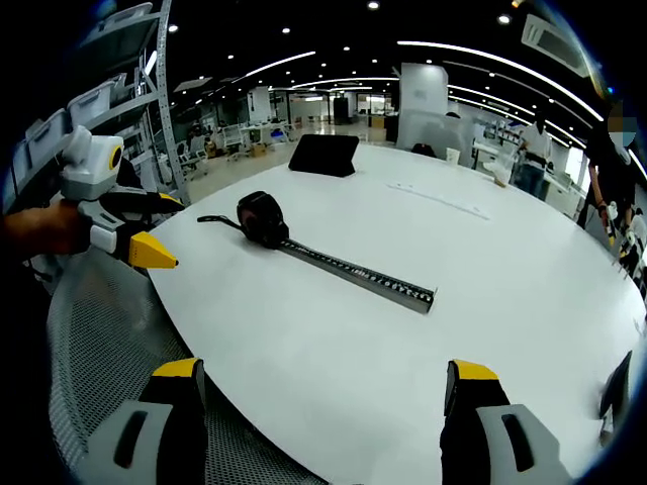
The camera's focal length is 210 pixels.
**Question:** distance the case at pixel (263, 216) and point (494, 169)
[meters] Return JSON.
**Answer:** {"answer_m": 0.983}

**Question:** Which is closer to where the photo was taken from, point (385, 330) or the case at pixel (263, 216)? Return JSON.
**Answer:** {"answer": "point (385, 330)"}

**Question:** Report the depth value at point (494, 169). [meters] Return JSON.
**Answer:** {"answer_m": 0.680}

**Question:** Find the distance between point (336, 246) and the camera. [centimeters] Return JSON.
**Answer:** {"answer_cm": 34.8}

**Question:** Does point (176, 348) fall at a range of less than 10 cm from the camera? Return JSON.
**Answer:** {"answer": false}

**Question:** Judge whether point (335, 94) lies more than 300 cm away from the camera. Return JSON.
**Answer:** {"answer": true}

